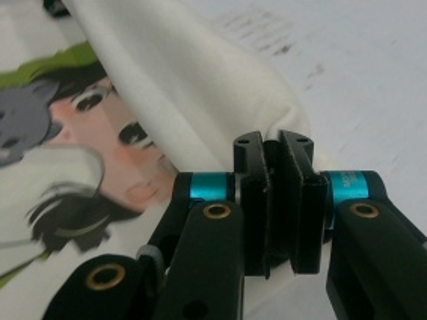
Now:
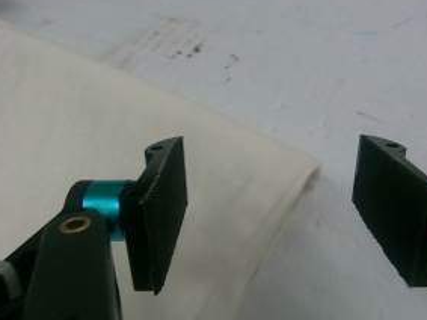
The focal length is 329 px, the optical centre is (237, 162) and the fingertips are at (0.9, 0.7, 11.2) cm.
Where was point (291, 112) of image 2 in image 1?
[364, 138]
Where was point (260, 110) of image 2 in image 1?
[333, 126]
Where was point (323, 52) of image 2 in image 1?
[409, 90]
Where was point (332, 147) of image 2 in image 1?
[397, 183]
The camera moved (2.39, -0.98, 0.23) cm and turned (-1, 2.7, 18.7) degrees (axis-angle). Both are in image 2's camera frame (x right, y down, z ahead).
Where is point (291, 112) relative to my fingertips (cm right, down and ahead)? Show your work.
In image 1: (364, 138)
Lens distortion: small
With the camera's turn undone = (364, 138) rotated by (1, -2.7, -18.7) degrees = (332, 96)
Disparity in x = 332 - 291 = 41 px
Pixels from centre = 332 - 237 = 95 px
Depth = (focal length × move right - pixels from centre × move ahead) / disparity = (329 × 2.39 - 95 × 0.23) / 41 = (786.31 - 21.85) / 41 = 764.46 / 41 = 18.6 cm
Right of the camera = (x - centre x) × depth / focal length = (291 - 237) × 18.6 / 329 = 3.1 cm
Down from the camera = (y - centre y) × depth / focal length = (112 - 162) × 18.6 / 329 = -2.8 cm
Offset = (right, down, depth) - fingertips = (3.1, -2.8, 18.6) - (0.9, 0.7, 11.2) = (2.2, -3.5, 7.4) cm
If I closed now, would that point be between the fingertips? no
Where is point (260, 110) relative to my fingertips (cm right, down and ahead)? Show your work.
In image 1: (333, 126)
Lens distortion: small
With the camera's turn undone = (333, 126) rotated by (1, -2.7, -18.7) degrees = (300, 95)
Disparity in x = 300 - 260 = 40 px
Pixels from centre = 300 - 237 = 63 px
Depth = (focal length × move right - pixels from centre × move ahead) / disparity = (329 × 2.39 - 63 × 0.23) / 40 = (786.31 - 14.49) / 40 = 771.82 / 40 = 19.3 cm
Right of the camera = (x - centre x) × depth / focal length = (260 - 237) × 19.3 / 329 = 1.3 cm
Down from the camera = (y - centre y) × depth / focal length = (110 - 162) × 19.3 / 329 = -3.1 cm
Offset = (right, down, depth) - fingertips = (1.3, -3.1, 19.3) - (0.9, 0.7, 11.2) = (0.4, -3.8, 8.1) cm
If I closed now, would that point be between the fingertips? no
